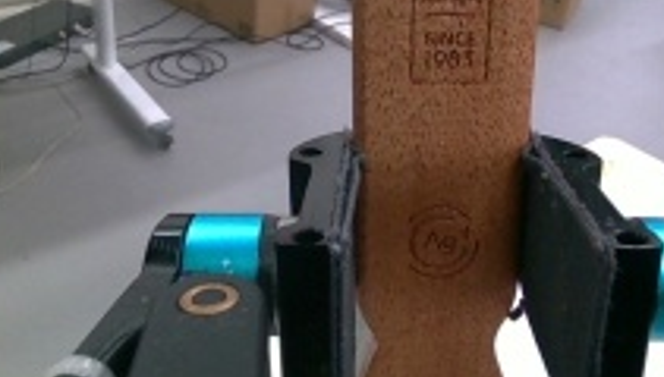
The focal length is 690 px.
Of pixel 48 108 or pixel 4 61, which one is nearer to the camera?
pixel 48 108

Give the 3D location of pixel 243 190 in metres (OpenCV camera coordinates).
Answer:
(-0.213, 0.002, 1.693)

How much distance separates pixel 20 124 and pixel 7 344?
2.464ft

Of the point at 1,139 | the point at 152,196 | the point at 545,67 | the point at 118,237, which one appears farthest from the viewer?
the point at 545,67

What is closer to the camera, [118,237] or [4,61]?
[118,237]

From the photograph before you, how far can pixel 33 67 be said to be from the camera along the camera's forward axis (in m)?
2.049

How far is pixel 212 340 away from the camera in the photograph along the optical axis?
64 millimetres

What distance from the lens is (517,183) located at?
0.092 metres

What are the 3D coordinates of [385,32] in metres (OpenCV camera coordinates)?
(0.007, -0.020, 0.088)

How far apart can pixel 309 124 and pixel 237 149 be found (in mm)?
251

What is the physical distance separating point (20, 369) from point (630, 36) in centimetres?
260.5

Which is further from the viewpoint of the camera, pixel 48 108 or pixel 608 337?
pixel 48 108

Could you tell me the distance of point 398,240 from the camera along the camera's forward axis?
94mm

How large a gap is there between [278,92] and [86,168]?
2.104 feet

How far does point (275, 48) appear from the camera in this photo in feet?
7.661

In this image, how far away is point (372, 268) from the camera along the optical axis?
0.313 ft

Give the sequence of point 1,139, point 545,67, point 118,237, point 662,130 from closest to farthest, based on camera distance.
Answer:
1. point 118,237
2. point 1,139
3. point 662,130
4. point 545,67

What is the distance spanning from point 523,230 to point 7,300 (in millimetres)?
1420

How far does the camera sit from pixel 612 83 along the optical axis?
2433 mm

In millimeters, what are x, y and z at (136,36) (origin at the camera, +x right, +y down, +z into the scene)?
(-650, -513, 2306)

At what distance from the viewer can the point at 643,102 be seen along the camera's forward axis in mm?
2334

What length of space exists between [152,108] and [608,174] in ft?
4.386

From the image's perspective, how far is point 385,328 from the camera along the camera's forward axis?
0.097m
